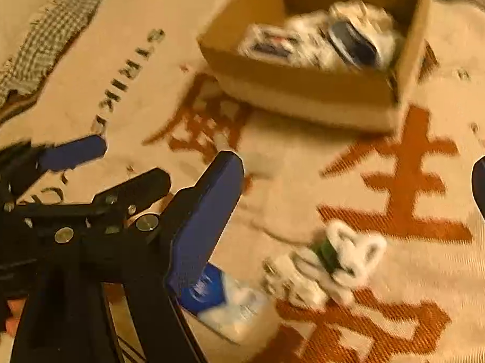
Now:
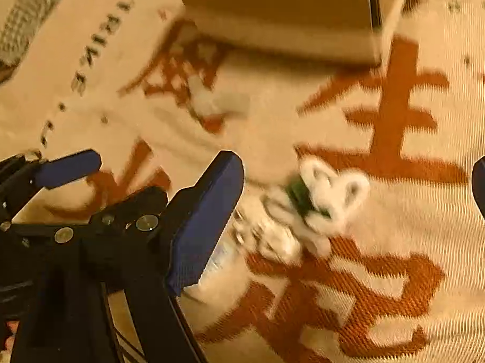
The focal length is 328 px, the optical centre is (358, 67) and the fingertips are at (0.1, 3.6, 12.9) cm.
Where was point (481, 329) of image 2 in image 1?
[480, 362]
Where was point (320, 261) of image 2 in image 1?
[343, 308]
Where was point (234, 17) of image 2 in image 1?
[259, 85]
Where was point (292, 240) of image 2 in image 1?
[318, 291]
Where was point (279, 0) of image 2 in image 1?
[303, 76]
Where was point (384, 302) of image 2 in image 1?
[398, 342]
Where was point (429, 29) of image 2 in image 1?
[440, 97]
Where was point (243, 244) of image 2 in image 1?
[274, 294]
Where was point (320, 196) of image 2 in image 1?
[347, 257]
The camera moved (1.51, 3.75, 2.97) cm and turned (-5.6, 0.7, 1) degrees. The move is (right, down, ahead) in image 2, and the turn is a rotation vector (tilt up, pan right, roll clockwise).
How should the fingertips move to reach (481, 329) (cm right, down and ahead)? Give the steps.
Same point in image 1: (480, 362)
Lens distortion: too large to triangulate
Depth by eye ~ 16.0 cm
Right of the camera ~ 8.5 cm
Down from the camera ~ 18.2 cm
From the fingertips = (right, down, depth) - fingertips = (8.5, 18.2, 16.0) - (0.1, 3.6, 12.9) = (8.4, 14.6, 3.1) cm
Between the fingers? no
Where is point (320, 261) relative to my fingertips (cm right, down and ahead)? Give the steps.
Same point in image 1: (343, 308)
Lens distortion: too large to triangulate
Depth by eye ~ 20.7 cm
Right of the camera ~ -2.7 cm
Down from the camera ~ 14.1 cm
From the fingertips = (right, down, depth) - fingertips = (-2.7, 14.1, 20.7) - (0.1, 3.6, 12.9) = (-2.8, 10.5, 7.8) cm
Between the fingers? no
